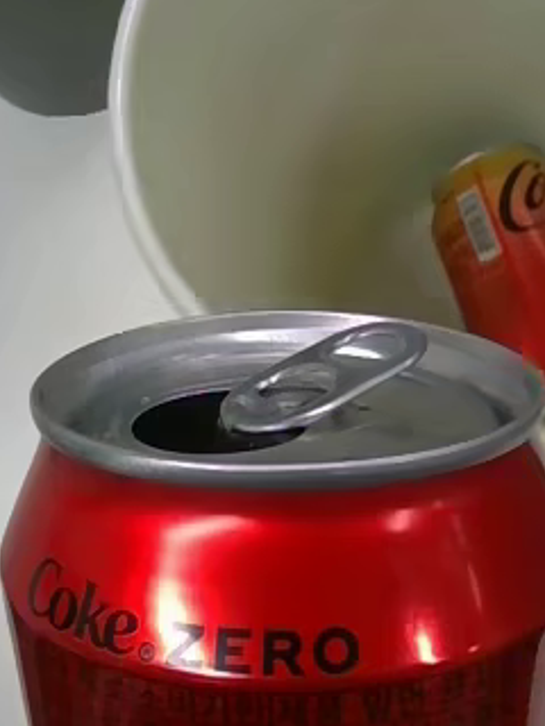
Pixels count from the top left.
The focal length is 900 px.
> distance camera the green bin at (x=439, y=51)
36.6cm.
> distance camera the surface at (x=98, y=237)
52.1cm.
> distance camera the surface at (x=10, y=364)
51.1cm.
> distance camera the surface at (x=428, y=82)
38.2cm.
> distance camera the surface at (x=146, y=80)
26.5cm.
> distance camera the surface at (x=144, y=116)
26.3cm.
